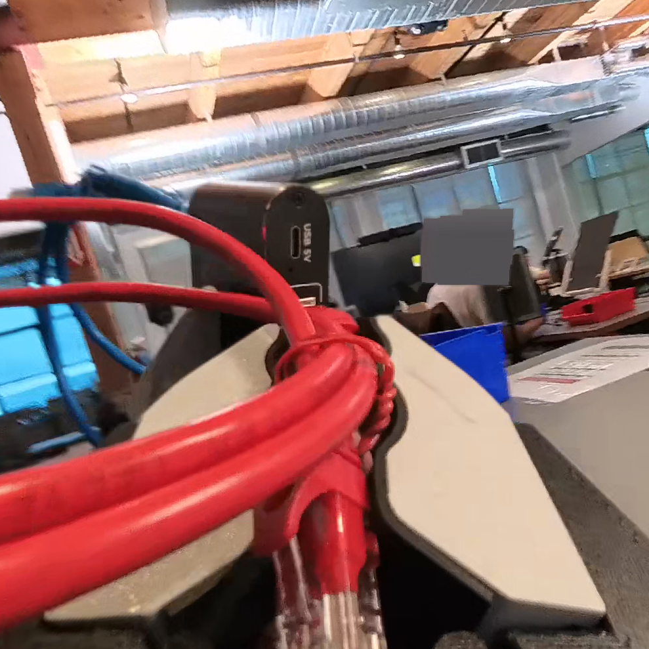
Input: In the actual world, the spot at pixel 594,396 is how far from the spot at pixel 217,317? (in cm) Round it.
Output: 56 centimetres
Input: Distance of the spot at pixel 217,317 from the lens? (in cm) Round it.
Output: 16 centimetres
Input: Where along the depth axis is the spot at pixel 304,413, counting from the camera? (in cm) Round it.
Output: 8 centimetres
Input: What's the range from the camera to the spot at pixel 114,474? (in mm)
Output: 56 millimetres
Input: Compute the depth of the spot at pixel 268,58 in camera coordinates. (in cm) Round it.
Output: 481 centimetres
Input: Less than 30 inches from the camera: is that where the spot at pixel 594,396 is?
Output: yes
